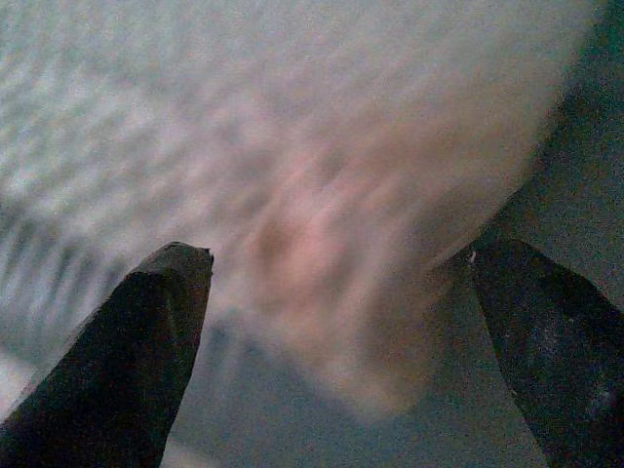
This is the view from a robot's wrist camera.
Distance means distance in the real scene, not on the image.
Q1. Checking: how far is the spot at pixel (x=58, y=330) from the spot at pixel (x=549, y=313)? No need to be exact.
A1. around 22 cm

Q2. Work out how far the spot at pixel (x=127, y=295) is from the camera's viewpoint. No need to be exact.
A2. around 7 cm

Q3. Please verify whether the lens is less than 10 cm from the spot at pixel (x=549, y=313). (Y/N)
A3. Y

